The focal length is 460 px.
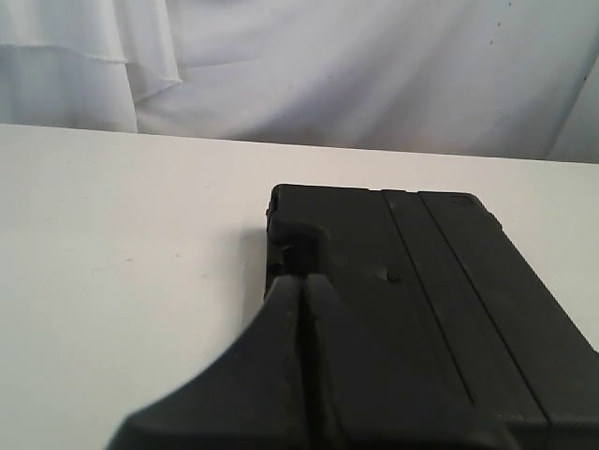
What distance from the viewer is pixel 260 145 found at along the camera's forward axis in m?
0.674

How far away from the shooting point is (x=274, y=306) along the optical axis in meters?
0.097

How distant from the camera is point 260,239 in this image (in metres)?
0.471

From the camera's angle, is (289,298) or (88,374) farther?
(88,374)

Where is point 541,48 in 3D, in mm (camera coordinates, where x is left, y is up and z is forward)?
(-430, 275, 822)

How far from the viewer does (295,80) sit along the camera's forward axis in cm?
84.7

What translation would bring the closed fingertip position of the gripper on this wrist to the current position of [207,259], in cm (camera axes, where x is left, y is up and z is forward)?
(8.8, -2.0, 31.8)

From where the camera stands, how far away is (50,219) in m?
0.474

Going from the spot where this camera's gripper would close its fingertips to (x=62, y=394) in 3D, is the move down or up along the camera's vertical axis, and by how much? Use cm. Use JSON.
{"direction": "down", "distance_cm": 9.3}

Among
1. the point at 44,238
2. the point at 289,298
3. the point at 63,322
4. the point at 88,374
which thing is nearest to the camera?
the point at 289,298

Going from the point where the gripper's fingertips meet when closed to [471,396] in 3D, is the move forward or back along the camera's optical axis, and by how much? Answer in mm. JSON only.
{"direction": "forward", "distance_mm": 108}

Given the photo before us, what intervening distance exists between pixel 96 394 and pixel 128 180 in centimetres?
30.0

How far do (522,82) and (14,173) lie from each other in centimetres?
82.7

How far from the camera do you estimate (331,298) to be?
10.2cm

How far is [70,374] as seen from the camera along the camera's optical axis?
0.320 meters

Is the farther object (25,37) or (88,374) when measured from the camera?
(25,37)

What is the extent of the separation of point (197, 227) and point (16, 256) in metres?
0.163

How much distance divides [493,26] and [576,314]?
570 mm

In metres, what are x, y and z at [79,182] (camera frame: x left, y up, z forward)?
(0.256, 0.026, 0.543)

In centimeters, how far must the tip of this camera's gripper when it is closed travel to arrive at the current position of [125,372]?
25.3

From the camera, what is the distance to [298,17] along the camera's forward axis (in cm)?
79.7

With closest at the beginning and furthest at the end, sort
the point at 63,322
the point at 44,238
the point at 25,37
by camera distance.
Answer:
the point at 63,322, the point at 44,238, the point at 25,37

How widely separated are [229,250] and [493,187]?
0.371m

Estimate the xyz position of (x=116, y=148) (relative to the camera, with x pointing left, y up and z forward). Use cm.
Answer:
(24.6, 7.5, 62.9)

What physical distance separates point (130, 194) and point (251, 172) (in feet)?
0.493

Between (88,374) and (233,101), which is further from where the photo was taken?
(233,101)

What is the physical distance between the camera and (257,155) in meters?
0.645
